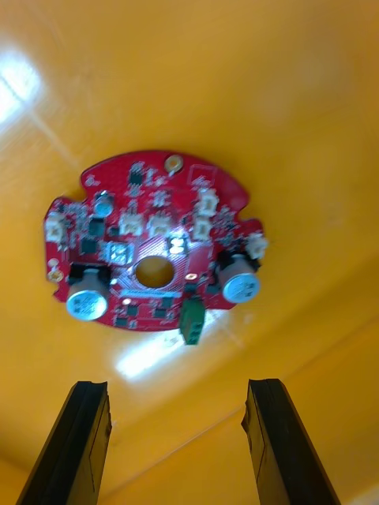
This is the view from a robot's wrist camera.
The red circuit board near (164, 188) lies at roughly 4.7 in from the camera.
